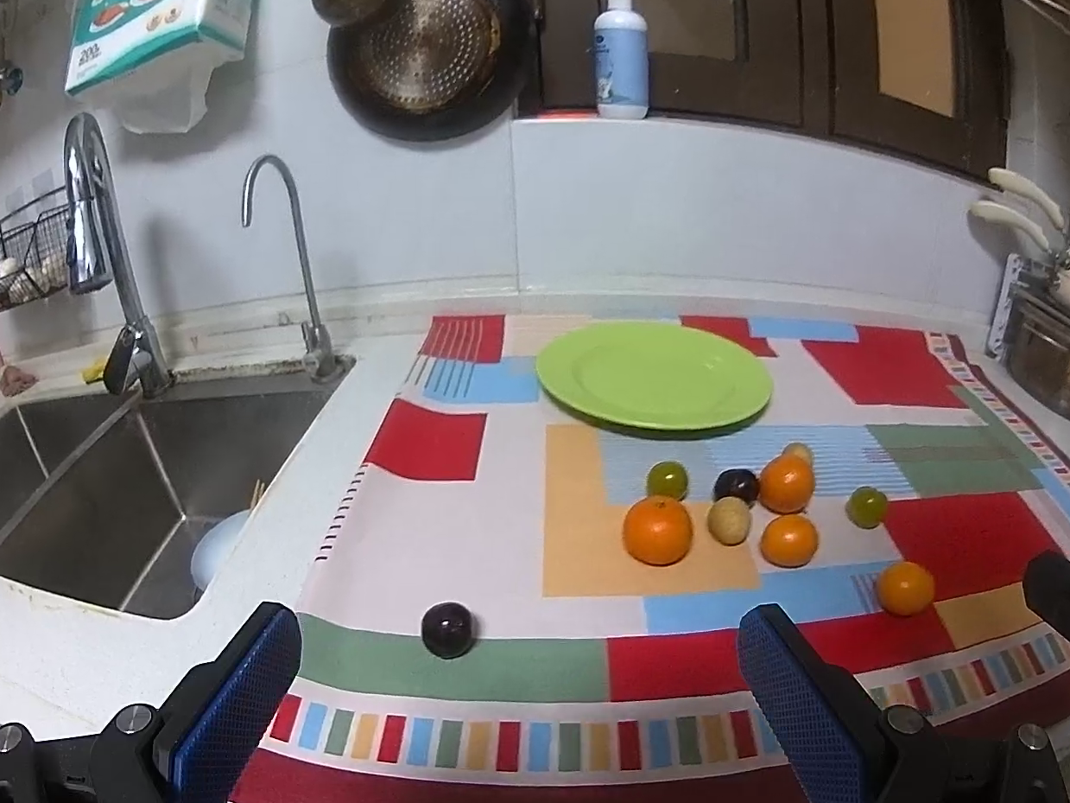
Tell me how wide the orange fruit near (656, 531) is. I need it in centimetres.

4.0 centimetres

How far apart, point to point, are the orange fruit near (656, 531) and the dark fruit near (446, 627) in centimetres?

12.5 centimetres

